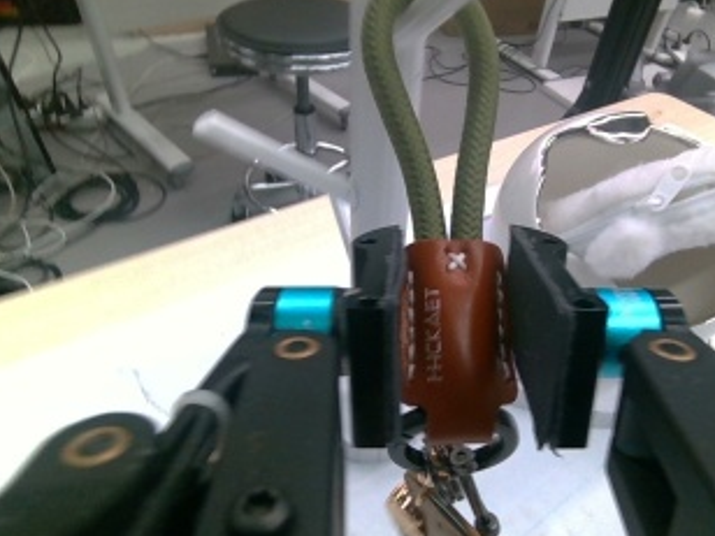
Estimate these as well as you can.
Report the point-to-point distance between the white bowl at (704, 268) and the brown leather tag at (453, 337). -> It comes to 0.197 metres.
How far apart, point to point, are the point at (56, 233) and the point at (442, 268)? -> My estimate is 1.428 metres.
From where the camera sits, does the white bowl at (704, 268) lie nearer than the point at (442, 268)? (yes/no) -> No
